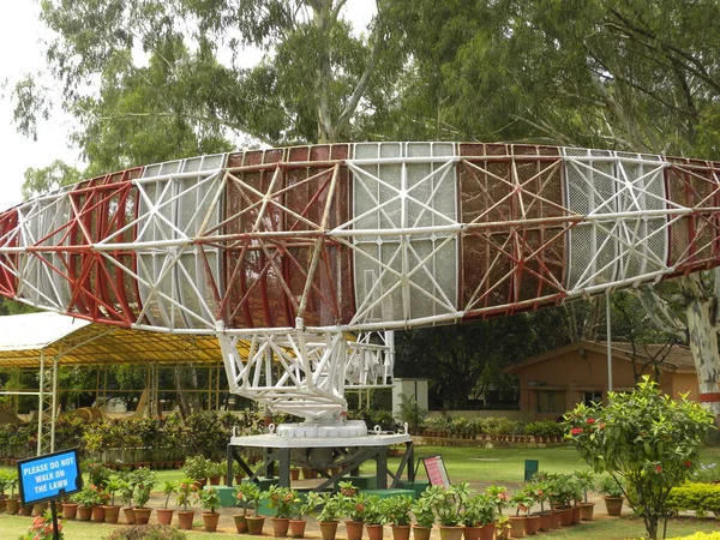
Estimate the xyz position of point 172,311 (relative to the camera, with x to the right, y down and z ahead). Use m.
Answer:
(-4.42, 0.97, 23.45)

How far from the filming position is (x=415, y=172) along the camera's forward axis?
21672 millimetres

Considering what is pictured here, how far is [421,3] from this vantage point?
3659 centimetres

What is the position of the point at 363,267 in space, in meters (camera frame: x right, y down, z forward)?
(0.07, -0.07, 21.64)

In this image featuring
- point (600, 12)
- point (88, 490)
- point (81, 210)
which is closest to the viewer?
point (88, 490)

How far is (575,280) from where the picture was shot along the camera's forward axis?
73.3ft

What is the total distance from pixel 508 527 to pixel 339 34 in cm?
2849

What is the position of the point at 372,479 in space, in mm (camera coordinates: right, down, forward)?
(311, 5173, 24609)

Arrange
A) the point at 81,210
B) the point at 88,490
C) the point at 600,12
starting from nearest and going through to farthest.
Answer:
the point at 88,490 → the point at 81,210 → the point at 600,12

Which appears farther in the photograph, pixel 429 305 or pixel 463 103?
pixel 463 103

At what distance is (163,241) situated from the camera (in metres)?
21.6

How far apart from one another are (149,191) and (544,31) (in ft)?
55.3

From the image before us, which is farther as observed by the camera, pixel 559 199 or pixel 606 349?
pixel 606 349

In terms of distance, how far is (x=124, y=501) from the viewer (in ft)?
69.3

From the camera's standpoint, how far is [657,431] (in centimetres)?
1614

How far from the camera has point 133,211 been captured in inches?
955

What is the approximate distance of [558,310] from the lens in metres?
58.7

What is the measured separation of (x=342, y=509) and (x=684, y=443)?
6.10 metres

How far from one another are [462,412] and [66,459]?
43.6 m

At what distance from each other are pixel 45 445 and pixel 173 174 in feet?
46.0

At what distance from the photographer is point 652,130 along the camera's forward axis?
142 ft

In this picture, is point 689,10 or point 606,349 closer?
point 689,10

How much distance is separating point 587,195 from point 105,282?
38.7 ft
